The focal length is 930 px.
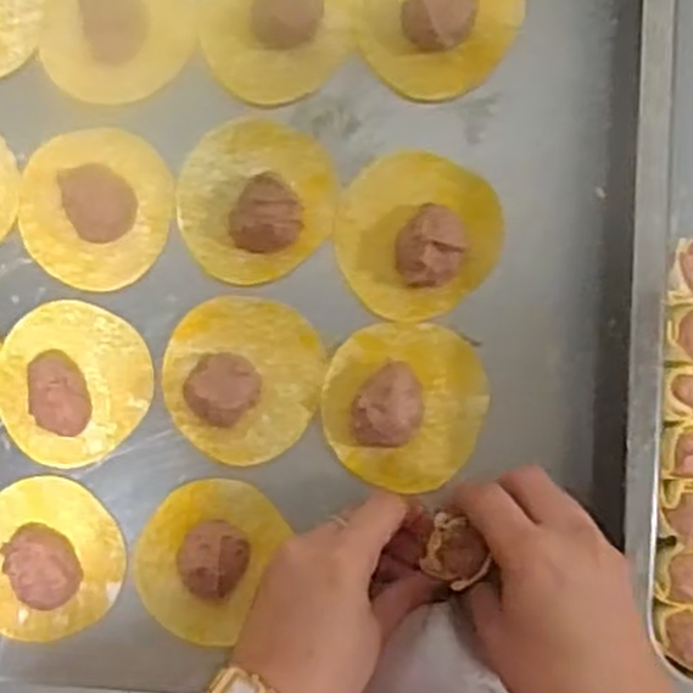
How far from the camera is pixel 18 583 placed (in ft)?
1.412

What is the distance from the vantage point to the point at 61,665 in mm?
448

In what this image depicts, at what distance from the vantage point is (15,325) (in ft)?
1.531

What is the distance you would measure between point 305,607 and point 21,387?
0.636 ft

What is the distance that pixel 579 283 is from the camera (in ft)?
1.597

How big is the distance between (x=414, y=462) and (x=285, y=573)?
107 mm

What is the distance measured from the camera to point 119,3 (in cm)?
50.2

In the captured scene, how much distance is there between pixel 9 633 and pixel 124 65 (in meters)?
0.302

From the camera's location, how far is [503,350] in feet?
1.576

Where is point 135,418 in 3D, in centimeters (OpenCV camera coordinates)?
(-10.8, 3.6, 46.4)

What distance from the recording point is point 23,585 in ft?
1.412

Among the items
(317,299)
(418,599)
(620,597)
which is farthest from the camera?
(317,299)

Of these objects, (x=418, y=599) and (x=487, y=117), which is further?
(x=487, y=117)

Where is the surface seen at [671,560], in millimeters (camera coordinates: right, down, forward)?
(144, 97, 431)

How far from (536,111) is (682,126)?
67mm

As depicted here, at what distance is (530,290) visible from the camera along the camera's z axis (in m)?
0.486

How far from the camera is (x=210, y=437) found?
18.18 inches

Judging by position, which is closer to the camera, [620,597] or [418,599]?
[620,597]

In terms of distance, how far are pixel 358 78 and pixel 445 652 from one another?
291 millimetres

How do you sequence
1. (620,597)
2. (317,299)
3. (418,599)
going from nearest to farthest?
(620,597) → (418,599) → (317,299)

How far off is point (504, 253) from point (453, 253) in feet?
0.110

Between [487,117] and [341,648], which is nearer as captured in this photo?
[341,648]

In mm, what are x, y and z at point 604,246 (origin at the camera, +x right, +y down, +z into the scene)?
(125, -47, 492)
